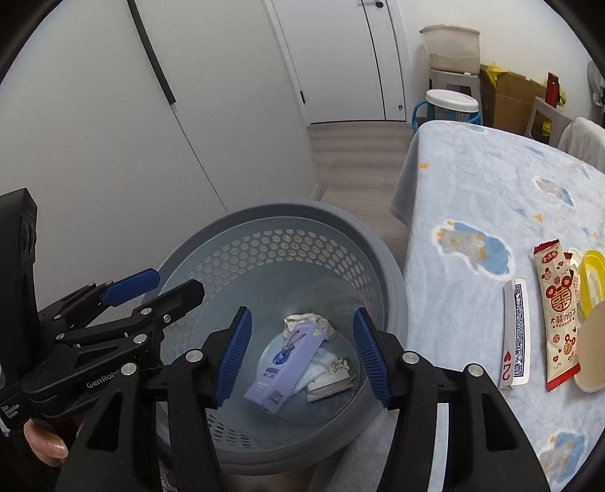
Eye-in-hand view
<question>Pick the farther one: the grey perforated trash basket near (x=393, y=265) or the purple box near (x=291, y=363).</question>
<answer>The purple box.</answer>
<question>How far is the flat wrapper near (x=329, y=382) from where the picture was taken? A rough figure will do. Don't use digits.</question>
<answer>Thirty-two centimetres.</answer>
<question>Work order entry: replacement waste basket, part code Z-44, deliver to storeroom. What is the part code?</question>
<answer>Z-44</answer>
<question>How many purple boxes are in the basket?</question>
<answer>There is one purple box in the basket.</answer>
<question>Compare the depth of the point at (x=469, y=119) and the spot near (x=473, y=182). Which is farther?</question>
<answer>The point at (x=469, y=119).</answer>
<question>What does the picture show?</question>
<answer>A gripper with blue pads is held over a grey basket containing a purple box and other litter, beside a table with a light blue patterned cloth and some packaged items.</answer>
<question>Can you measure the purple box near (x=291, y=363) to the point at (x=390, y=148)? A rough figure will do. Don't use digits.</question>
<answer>One hundred thirty centimetres.</answer>
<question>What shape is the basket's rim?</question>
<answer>The basket's rim is round.</answer>
